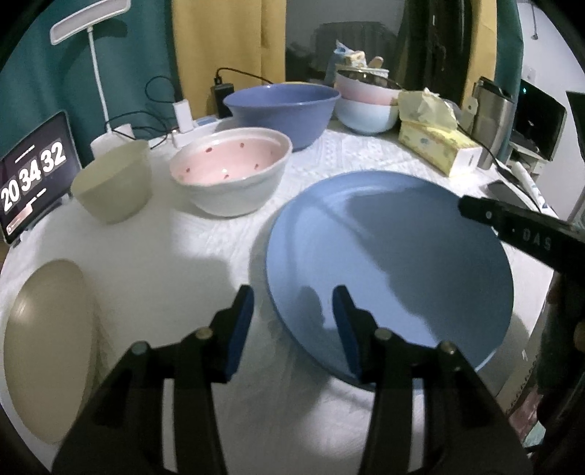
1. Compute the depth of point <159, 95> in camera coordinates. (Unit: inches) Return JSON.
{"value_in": 13.0}
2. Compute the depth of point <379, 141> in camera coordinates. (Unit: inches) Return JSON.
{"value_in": 13.1}
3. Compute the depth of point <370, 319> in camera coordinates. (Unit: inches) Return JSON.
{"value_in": 3.4}
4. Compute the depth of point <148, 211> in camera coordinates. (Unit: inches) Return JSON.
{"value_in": 8.9}
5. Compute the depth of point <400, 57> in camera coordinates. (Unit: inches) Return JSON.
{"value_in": 31.6}
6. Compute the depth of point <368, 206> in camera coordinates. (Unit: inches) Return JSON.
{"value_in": 7.8}
